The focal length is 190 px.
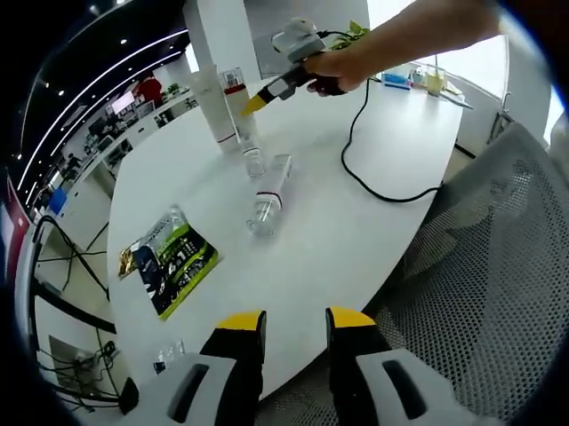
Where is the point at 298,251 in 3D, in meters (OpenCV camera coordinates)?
(0.005, 0.028, 0.193)

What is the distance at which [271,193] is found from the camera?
0.211 meters

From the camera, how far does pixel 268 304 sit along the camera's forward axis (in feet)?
0.536

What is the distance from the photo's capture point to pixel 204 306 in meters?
0.169

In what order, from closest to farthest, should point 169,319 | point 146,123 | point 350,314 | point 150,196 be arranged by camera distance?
point 350,314 < point 169,319 < point 150,196 < point 146,123

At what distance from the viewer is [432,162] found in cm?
25.0

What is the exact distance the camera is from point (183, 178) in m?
0.321

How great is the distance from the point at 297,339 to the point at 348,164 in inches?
9.51

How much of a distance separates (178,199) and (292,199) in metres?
0.207

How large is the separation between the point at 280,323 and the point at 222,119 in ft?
1.107

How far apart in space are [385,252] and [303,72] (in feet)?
0.925

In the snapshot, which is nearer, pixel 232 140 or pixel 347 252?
pixel 347 252

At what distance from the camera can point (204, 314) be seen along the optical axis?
0.535 ft

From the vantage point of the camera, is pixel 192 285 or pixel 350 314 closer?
pixel 350 314

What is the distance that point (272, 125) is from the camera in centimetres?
39.5

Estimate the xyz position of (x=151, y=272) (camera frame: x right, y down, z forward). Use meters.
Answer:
(-0.195, 0.066, 0.199)

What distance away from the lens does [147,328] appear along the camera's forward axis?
15.3cm
